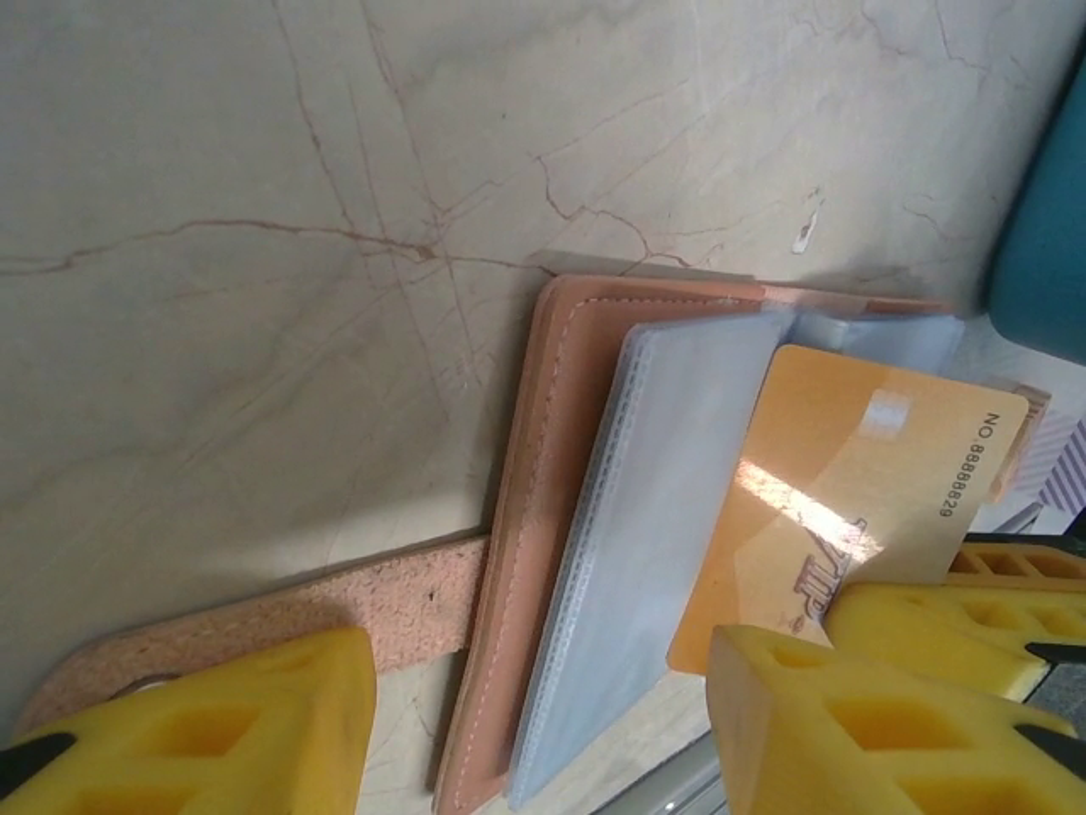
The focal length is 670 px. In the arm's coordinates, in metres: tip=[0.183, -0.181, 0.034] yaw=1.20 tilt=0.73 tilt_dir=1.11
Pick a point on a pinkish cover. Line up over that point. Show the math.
Pinkish cover: at (540, 511)
Where the gripper would land: (456, 588)
Offset right in the image ≈ 0.013 m
Offset up in the image ≈ 0.011 m
Image right, in the arm's axes = (cos(yaw), sin(yaw)) = (cos(1.20), sin(1.20)) = (0.362, 0.932)
Image up, in the arm's axes = (-sin(yaw), cos(yaw)) = (-0.932, 0.362)
Move = offset right × image right + offset up × image up = 0.013 × (0.362, 0.932) + 0.011 × (-0.932, 0.362) = (-0.006, 0.016) m
New position = tip + move = (0.183, -0.181) + (-0.006, 0.016) = (0.177, -0.165) m
Distance to move = √((-0.006)² + 0.016²) = 0.017 m
Lined up to begin with (within 0.02 m)? 0.017 < 0.02, so yes
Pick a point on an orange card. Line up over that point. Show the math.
Orange card: at (849, 493)
Where the gripper would land: (456, 588)
Offset right in the image ≈ 0.086 m
Offset up in the image ≈ -0.012 m (measured parallel to the ground, though from here the point appears above the landing spot)
Image right, in the arm's axes = (cos(yaw), sin(yaw)) = (cos(1.20), sin(1.20)) = (0.362, 0.932)
Image up, in the arm's axes = (-sin(yaw), cos(yaw)) = (-0.932, 0.362)
Move = offset right × image right + offset up × image up = 0.086 × (0.362, 0.932) + (-0.012) × (-0.932, 0.362) = (0.042, 0.076) m
New position = tip + move = (0.183, -0.181) + (0.042, 0.076) = (0.225, -0.105) m
Distance to move = √(0.042² + 0.076²) = 0.087 m
Lined up to begin with (within 0.02 m)? 0.087 ≥ 0.02, so no
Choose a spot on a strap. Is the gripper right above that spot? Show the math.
Strap: at (257, 630)
Where the gripper would land: (456, 588)
Offset right in the image ≈ -0.029 m
Offset up in the image ≈ 0.010 m (measured parallel to the ground, though from here the point appears below the landing spot)
Image right, in the arm's axes = (cos(yaw), sin(yaw)) = (cos(1.20), sin(1.20)) = (0.362, 0.932)
Image up, in the arm's axes = (-sin(yaw), cos(yaw)) = (-0.932, 0.362)
Move = offset right × image right + offset up × image up = -0.029 × (0.362, 0.932) + 0.010 × (-0.932, 0.362) = (-0.020, -0.023) m
New position = tip + move = (0.183, -0.181) + (-0.020, -0.023) = (0.163, -0.204) m
Distance to move = √((-0.020)² + (-0.023)²) = 0.030 m
Lined up (within 0.02 m)? 0.030 ≥ 0.02, so no
